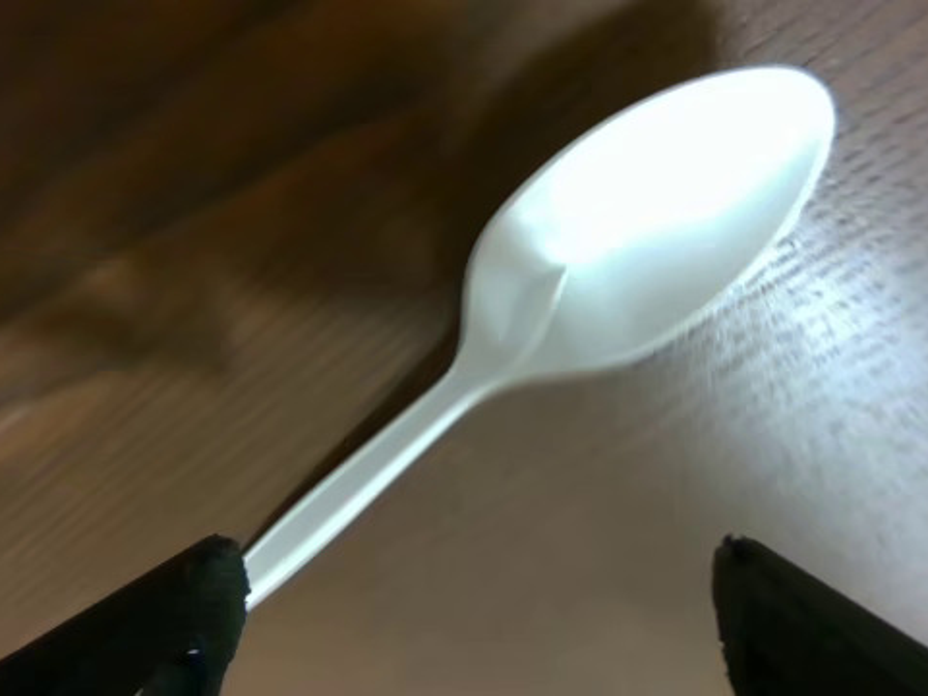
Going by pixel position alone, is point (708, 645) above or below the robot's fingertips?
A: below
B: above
A
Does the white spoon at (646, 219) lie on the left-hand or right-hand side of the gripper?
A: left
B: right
B
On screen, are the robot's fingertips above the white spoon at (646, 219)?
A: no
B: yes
A
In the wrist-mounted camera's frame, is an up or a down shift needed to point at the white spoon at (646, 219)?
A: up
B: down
A
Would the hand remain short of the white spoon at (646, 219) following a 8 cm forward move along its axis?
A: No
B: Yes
A
